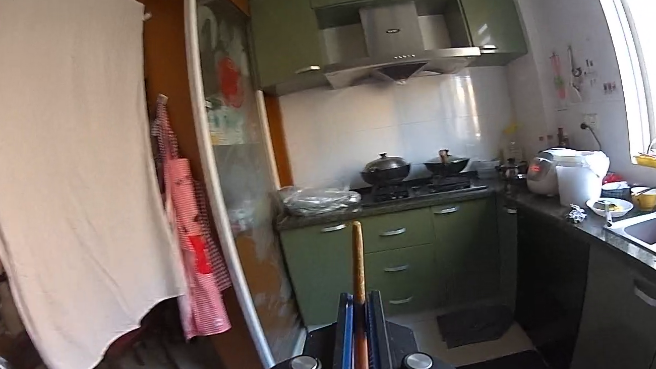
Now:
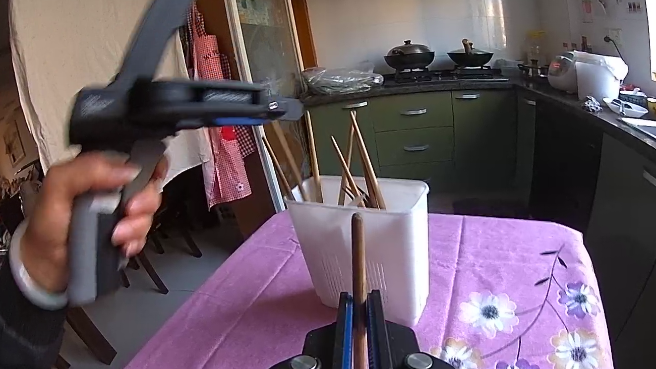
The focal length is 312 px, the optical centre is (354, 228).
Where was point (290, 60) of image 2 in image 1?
[266, 178]
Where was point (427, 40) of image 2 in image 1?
[403, 149]
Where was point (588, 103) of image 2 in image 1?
[572, 213]
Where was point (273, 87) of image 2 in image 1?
[248, 211]
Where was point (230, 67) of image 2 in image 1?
[202, 194]
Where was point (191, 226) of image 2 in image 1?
[170, 339]
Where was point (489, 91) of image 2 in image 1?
[468, 203]
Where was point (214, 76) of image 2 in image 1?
[187, 204]
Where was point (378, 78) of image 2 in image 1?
[355, 197]
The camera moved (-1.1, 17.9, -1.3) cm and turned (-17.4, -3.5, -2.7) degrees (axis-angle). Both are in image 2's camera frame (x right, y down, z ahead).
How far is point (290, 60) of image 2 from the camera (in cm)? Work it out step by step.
Same point in image 1: (266, 178)
Lens distortion: too large to triangulate
Depth by eye ≈ 167.4 cm
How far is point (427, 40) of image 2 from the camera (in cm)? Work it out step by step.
Same point in image 1: (403, 149)
Lens distortion: too large to triangulate
Depth by eye ≈ 187.5 cm
